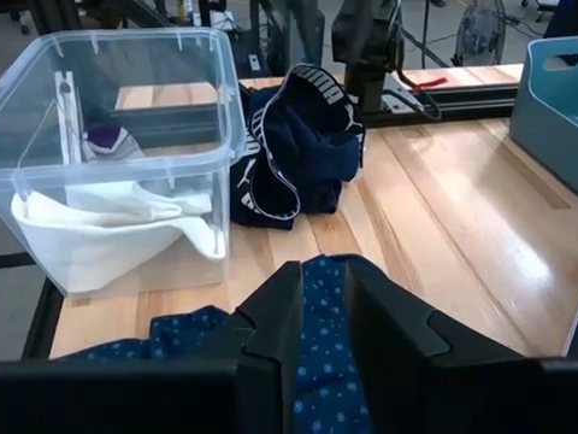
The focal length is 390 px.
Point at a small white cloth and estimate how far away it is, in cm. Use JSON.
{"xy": [94, 236], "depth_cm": 28.3}
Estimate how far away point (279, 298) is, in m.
0.080
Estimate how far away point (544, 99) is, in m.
0.553
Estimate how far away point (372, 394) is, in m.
0.084
